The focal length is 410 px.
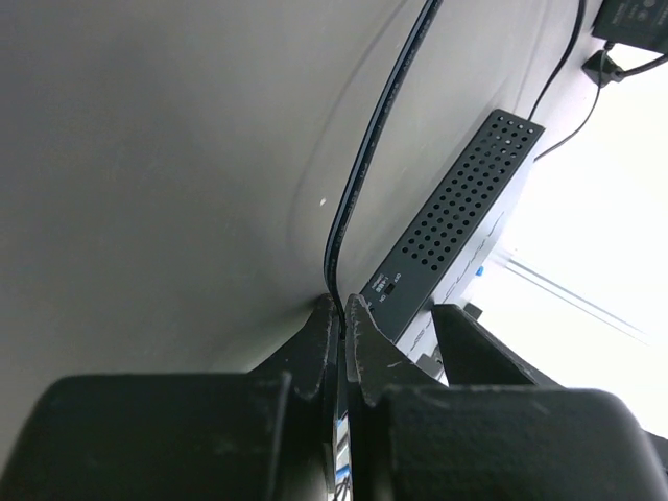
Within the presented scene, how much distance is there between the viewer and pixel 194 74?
62 millimetres

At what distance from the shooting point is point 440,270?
17.5 cm

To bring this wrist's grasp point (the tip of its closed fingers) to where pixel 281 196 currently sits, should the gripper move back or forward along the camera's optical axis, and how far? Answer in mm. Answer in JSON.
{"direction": "back", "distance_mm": 53}

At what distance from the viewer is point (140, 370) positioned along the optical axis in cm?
8.7

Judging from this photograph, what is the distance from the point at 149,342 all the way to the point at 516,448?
3.01 inches

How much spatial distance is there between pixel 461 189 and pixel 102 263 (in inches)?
6.21

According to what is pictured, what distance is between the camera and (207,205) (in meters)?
0.078

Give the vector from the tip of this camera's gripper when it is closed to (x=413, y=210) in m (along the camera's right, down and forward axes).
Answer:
(0.032, -0.037, 0.032)

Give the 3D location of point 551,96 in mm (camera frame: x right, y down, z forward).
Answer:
(162, -118, 308)

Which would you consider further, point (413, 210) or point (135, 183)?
point (413, 210)

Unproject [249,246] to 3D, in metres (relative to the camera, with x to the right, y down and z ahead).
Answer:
(-0.021, -0.001, 0.096)

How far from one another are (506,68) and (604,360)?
0.896 m

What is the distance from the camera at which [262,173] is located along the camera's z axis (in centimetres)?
8.6

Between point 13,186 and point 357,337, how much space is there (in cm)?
7.4

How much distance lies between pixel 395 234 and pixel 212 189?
111mm

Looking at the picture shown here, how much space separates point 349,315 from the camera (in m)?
0.121

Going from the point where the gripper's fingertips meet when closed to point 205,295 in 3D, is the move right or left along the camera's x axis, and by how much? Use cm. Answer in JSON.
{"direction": "left", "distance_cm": 3.1}

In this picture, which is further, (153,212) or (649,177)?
(649,177)

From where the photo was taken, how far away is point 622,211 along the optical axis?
25.16 inches

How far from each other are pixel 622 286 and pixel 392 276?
823 mm

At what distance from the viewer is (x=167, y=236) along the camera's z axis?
0.074 metres

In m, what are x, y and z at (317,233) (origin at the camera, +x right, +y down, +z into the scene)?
(-0.006, -0.005, 0.119)

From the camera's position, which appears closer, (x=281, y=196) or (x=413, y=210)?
(x=281, y=196)

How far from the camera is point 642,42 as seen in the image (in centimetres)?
27.3

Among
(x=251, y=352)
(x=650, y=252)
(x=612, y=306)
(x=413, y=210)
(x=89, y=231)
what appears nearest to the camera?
(x=89, y=231)

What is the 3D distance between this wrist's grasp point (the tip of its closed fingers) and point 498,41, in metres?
0.119

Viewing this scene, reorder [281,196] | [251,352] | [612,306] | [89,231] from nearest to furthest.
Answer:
[89,231] < [281,196] < [251,352] < [612,306]
